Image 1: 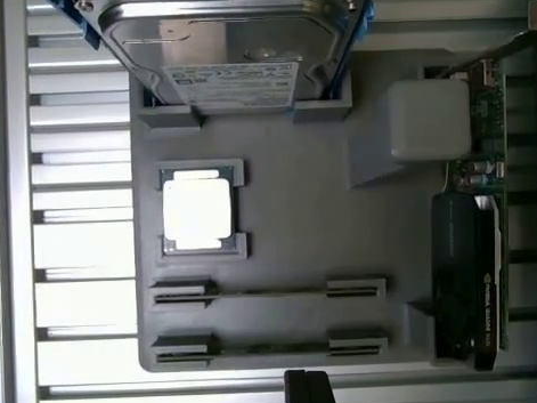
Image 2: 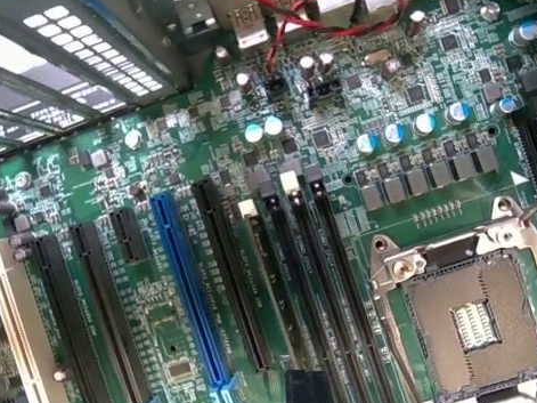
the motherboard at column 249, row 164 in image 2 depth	0.209 metres
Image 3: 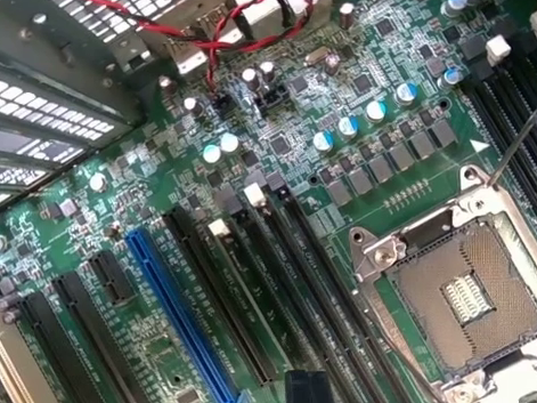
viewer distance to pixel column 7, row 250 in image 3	0.219 metres
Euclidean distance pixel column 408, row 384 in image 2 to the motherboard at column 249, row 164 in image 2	0.123 metres
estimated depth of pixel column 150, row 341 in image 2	0.213 metres
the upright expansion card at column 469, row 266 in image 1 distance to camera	0.226 metres
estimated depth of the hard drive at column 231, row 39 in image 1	0.176 metres
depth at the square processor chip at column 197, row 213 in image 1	0.282 metres
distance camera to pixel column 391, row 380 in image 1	0.298 metres
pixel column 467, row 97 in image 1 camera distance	0.159 metres
